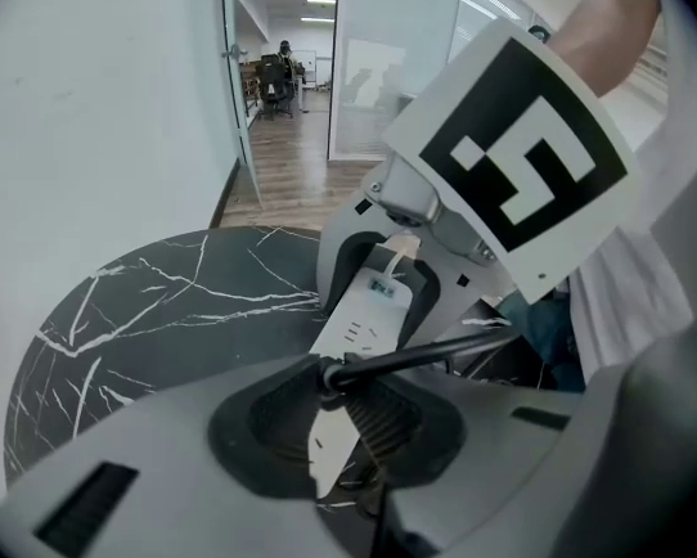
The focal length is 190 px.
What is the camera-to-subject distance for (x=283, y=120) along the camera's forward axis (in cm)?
248.2

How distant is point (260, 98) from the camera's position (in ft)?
7.38

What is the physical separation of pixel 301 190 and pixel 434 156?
155.3 cm

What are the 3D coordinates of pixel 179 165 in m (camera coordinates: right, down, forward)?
(-0.763, -0.512, 0.601)

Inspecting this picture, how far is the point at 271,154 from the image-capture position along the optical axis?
1.71 metres

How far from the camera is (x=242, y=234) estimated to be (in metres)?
0.21

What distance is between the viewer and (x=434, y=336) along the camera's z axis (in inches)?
5.16

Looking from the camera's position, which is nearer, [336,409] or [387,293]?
[336,409]

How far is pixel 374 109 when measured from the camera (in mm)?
1395

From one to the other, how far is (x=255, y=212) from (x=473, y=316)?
1378 mm

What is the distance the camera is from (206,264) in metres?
0.18

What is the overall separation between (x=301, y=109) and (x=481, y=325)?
4.00 metres

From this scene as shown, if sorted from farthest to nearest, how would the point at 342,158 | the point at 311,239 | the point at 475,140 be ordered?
the point at 342,158, the point at 311,239, the point at 475,140

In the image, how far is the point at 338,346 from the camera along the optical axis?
0.14 m

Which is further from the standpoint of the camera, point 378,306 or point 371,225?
point 378,306

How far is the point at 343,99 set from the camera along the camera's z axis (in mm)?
1293

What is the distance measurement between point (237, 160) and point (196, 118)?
0.86 meters

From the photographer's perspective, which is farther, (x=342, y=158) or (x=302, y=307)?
(x=342, y=158)

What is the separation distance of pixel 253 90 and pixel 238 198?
2.79 meters

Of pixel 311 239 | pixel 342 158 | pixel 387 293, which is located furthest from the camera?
pixel 342 158

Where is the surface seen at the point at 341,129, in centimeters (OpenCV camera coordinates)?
(-3.7, -138.5, 150.0)

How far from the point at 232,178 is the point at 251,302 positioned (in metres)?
1.70

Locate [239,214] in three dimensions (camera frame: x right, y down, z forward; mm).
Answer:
(-758, -452, 1184)
